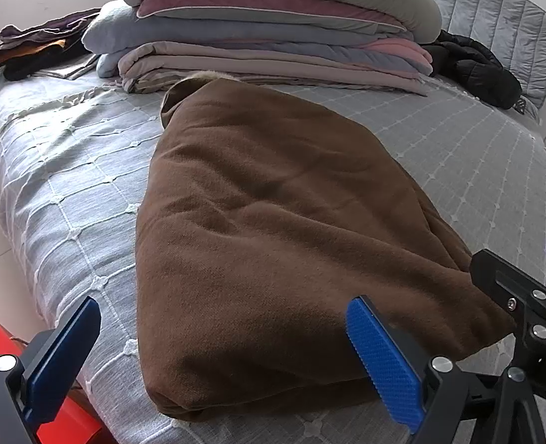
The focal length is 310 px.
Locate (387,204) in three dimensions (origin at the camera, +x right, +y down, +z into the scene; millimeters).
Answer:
(102, -15, 259)

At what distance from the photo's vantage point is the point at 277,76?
653mm

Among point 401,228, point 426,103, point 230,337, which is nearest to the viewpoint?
point 230,337

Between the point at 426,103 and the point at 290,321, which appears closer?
the point at 290,321

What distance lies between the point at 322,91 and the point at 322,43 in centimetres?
13.7

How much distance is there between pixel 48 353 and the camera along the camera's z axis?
63 mm

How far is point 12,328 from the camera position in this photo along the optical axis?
56.6 cm

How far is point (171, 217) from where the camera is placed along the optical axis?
20.4 cm

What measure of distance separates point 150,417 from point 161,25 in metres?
0.685

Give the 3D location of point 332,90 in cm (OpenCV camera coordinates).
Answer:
(15.4, -31.6, 69.2)

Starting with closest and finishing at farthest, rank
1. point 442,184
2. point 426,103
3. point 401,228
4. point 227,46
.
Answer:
point 401,228, point 442,184, point 227,46, point 426,103

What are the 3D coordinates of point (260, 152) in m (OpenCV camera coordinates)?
(-0.011, -0.064, 0.280)

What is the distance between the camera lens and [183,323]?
148 mm

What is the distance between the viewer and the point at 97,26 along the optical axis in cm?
52.4

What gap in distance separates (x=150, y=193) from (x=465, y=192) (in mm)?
505

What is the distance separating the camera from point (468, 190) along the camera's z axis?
1.559ft

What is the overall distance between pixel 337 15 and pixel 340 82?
17.5 centimetres

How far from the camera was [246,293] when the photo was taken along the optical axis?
15.7cm

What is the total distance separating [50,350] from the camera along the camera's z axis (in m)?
0.065

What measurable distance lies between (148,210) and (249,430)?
180 mm

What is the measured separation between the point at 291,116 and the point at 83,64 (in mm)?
741

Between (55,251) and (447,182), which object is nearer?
(55,251)

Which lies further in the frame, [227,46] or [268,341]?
[227,46]
